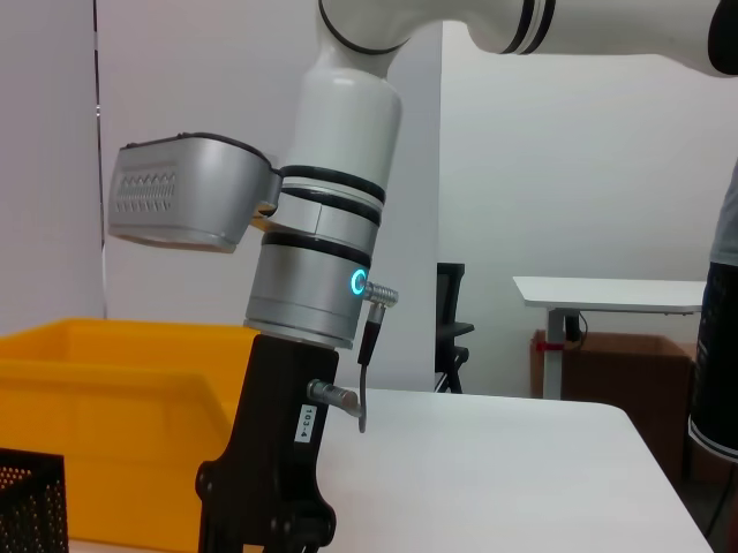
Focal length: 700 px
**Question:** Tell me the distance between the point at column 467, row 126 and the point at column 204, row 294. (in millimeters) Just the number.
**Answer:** 1966

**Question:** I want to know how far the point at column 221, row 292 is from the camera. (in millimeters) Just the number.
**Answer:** 825

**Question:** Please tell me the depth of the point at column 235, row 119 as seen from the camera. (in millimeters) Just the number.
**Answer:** 797

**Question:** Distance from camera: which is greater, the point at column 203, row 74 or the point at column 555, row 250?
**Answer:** point at column 555, row 250

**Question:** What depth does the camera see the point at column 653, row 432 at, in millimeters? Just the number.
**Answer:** 2320

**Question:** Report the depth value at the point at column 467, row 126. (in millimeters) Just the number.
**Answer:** 2612

